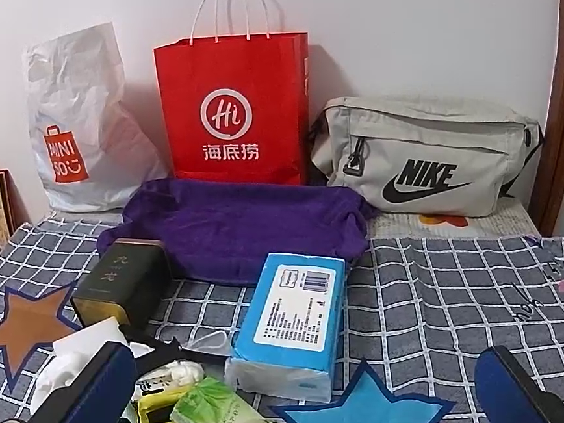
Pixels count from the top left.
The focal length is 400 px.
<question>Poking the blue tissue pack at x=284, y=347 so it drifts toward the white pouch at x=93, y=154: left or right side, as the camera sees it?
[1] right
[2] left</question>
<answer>[1]</answer>
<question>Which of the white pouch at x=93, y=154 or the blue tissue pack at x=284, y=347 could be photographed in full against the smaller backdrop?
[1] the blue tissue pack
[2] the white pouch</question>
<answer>[1]</answer>
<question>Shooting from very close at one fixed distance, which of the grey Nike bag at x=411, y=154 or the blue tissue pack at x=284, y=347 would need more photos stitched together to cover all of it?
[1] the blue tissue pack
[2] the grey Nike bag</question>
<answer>[2]</answer>
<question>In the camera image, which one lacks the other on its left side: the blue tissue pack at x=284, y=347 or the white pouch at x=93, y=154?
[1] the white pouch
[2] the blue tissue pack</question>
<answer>[1]</answer>
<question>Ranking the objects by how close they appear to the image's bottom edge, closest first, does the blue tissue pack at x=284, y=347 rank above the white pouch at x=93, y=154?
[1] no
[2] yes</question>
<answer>[2]</answer>
